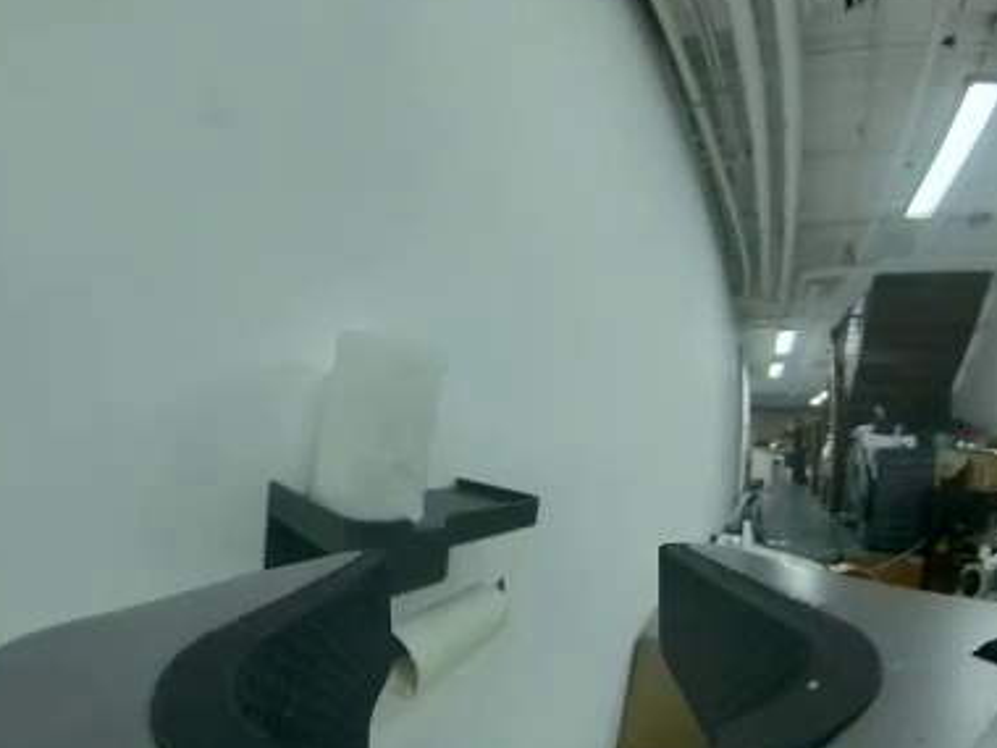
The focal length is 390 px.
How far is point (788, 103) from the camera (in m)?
1.298
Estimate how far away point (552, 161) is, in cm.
51.4
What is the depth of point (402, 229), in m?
0.301
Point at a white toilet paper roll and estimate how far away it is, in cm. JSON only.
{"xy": [386, 384], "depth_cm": 20.7}
